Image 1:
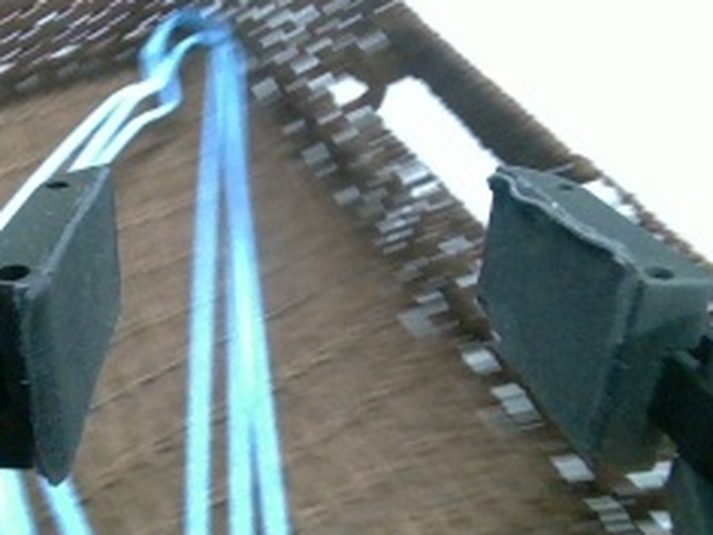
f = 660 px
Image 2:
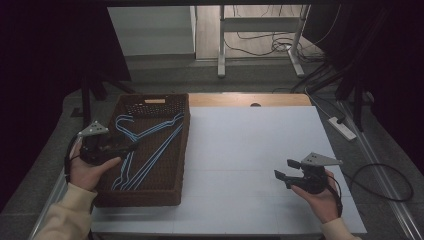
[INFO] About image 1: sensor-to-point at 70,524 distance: 21 cm
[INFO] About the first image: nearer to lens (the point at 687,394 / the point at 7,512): the point at 687,394
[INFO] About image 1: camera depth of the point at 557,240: 10 cm
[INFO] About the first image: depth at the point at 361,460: 26 cm
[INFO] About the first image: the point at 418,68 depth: 26 cm
